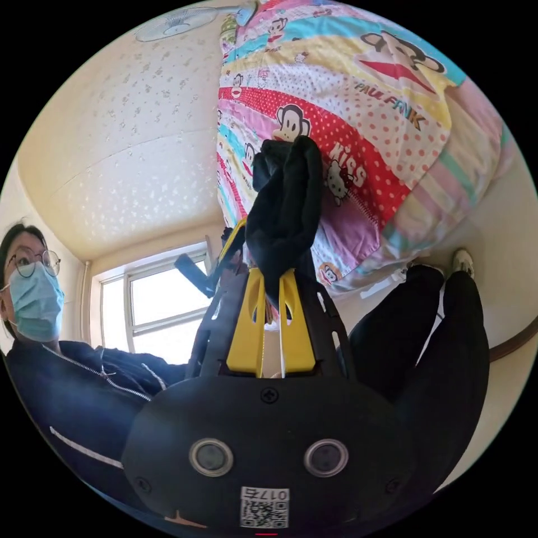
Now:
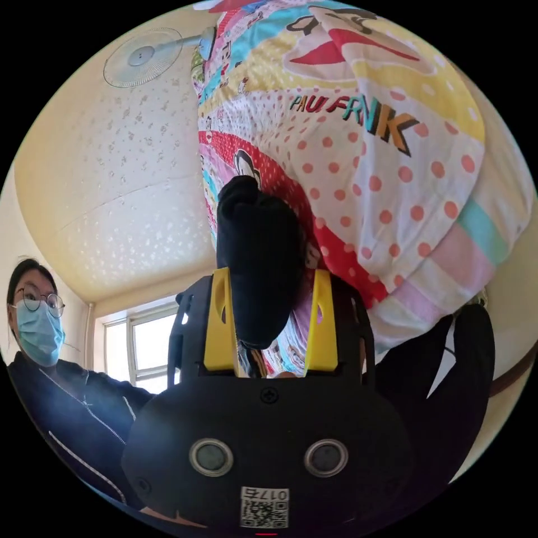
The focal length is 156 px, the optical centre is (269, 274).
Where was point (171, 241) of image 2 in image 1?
[176, 195]
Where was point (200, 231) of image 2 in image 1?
[207, 186]
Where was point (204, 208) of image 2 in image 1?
[214, 163]
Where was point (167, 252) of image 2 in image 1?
[171, 205]
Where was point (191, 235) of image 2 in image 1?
[198, 189]
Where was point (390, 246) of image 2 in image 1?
[411, 167]
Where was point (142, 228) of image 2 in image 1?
[147, 180]
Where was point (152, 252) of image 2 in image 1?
[155, 205]
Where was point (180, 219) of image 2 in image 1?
[188, 172]
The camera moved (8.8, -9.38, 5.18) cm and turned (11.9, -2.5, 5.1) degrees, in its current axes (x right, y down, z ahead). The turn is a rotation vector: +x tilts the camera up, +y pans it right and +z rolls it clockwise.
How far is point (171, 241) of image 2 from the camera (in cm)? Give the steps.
Match in image 1: (176, 195)
Lens distortion: too large to triangulate
Depth ~ 143.5 cm
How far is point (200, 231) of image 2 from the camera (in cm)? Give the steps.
Match in image 1: (207, 186)
Lens distortion: too large to triangulate
Depth ~ 151.5 cm
